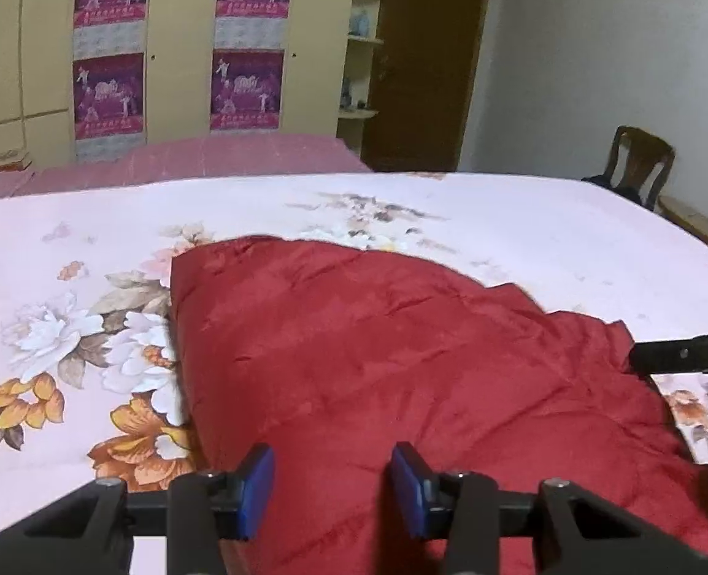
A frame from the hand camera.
1. Say which is more distant from the camera: the tall cream wardrobe at pixel 26,34 or the brown door at pixel 431,54. Answer in a sentence.
Out of the tall cream wardrobe at pixel 26,34 and the brown door at pixel 431,54, the one further from the camera is the brown door.
2. Which lies at a shorter distance from the camera: the point at 498,15 or the wooden chair at pixel 642,160? Answer in a sentence.
The nearer to the camera, of the point at 498,15 and the wooden chair at pixel 642,160, is the wooden chair at pixel 642,160.
3. Does the point at 626,158 lie beyond 430 centimetres of the camera? (Y/N)
N
4. Find the distance between the point at 304,92 and the camera. Answer in a sentence.
Measured from the camera, the point at 304,92 is 235 centimetres away.
5. Give me the depth of the wide bed at pixel 38,273. Answer in a sentence.
Looking through the camera, the wide bed at pixel 38,273 is about 36 centimetres away.
6. Guess how far the point at 542,9 is from the lens. Answer in a sentence.
Looking through the camera, the point at 542,9 is about 239 centimetres away.
7. I'd like to know the distance between the tall cream wardrobe at pixel 26,34 and the point at 498,15. Answer in a sentence.
The vector from the tall cream wardrobe at pixel 26,34 to the point at 498,15 has a length of 295 centimetres.
8. I want to know how far the point at 9,479 is from the camera. Answer in a sentence.
The z-distance from the camera to the point at 9,479 is 18 centimetres.
